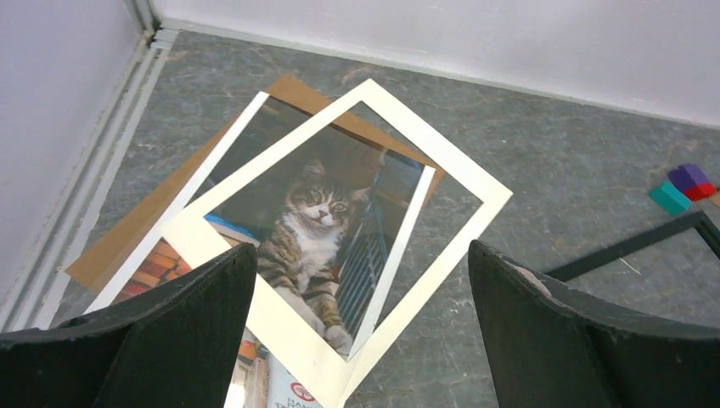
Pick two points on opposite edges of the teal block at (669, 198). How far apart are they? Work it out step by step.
True size ~ 5.7 cm
Edge pixels: (656, 187), (684, 211)
Size in the image = sqrt((684 - 656)**2 + (211 - 187)**2) = 37 px
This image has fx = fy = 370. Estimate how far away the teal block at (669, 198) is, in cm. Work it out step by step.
Distance = focal length * true size / size in the image = 370 * 5.7 / 37 = 57.0 cm
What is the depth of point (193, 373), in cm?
9.3
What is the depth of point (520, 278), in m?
0.102
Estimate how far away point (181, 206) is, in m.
0.465
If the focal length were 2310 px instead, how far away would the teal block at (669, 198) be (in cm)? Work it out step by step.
Distance = focal length * true size / size in the image = 2310 * 5.7 / 37 = 355.9 cm
